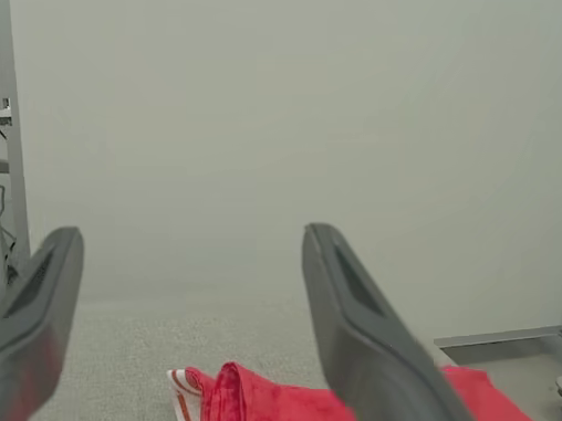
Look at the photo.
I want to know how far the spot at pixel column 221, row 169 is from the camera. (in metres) About 0.758m
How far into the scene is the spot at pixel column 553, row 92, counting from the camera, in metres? About 0.893m
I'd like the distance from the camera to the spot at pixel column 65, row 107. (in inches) About 25.9in
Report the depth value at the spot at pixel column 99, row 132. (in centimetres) About 68.3cm
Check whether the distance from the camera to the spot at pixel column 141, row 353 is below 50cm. Yes
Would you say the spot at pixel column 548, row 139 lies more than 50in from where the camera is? No
